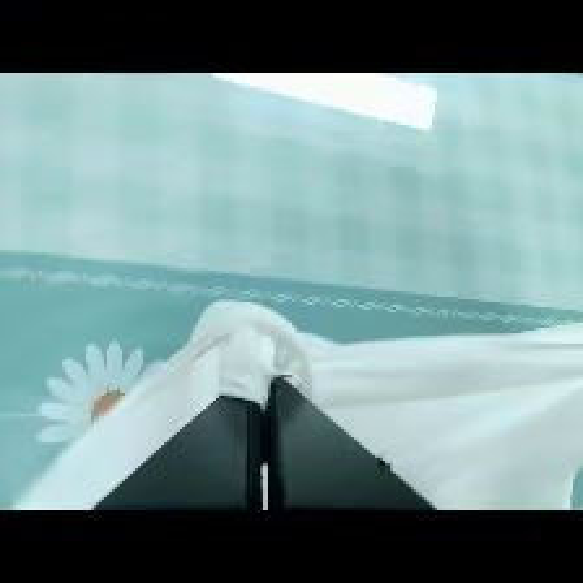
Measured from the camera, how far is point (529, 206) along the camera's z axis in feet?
2.592

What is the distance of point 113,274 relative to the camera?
20.70 inches

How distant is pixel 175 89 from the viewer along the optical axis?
596mm

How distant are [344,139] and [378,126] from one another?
0.053m

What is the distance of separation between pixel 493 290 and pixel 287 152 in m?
0.296

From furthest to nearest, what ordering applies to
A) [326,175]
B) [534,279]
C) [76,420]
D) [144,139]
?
[534,279]
[326,175]
[144,139]
[76,420]

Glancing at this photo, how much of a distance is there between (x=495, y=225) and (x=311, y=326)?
0.301 meters

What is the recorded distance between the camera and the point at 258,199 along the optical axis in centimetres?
61.0

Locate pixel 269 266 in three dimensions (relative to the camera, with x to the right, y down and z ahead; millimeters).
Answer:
(-2, -33, 598)

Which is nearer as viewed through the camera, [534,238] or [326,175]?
[326,175]

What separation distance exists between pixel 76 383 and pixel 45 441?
4.8cm

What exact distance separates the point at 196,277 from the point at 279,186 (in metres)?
0.136

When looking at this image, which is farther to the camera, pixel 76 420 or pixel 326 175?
pixel 326 175

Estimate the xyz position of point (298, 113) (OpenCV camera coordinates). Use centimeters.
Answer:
(2.8, -19.7, 65.5)

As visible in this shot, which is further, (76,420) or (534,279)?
(534,279)

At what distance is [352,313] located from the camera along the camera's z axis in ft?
2.074

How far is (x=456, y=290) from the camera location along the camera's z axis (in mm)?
706

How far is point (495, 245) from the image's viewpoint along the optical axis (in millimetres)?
748

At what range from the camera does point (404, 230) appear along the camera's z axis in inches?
27.07

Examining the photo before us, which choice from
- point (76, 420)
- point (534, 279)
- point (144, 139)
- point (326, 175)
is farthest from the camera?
point (534, 279)

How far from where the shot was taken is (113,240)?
532 millimetres

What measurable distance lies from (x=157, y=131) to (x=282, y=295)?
192 mm

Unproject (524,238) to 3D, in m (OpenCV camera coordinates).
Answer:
(0.313, -0.078, 0.774)
